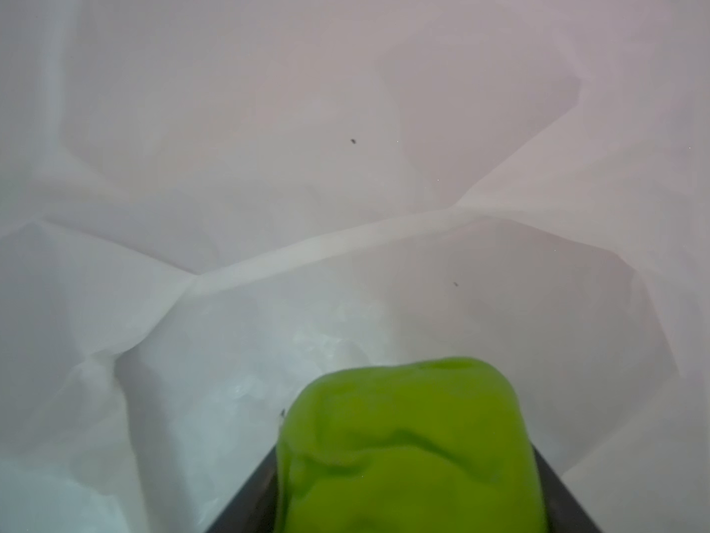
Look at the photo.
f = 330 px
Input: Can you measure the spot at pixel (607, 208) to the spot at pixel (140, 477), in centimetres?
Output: 29cm
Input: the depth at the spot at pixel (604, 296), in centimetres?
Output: 16cm
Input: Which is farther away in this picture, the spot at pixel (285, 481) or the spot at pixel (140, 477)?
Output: the spot at pixel (140, 477)
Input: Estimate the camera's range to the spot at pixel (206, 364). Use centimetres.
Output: 21cm
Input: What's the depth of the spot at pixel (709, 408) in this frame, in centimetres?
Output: 13cm
